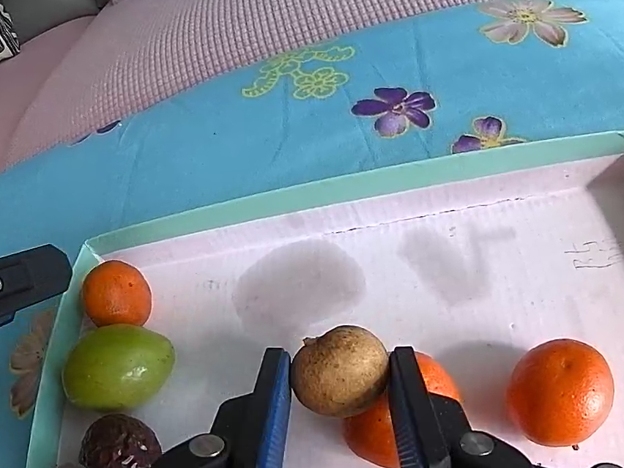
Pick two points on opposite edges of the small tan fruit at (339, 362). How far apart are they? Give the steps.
Physical span ≈ 2.4 cm
Edges: (339, 327), (339, 417)
Span in the image = 417 − 327 = 90 px
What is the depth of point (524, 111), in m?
0.225
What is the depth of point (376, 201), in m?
0.197
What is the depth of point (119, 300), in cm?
19.3
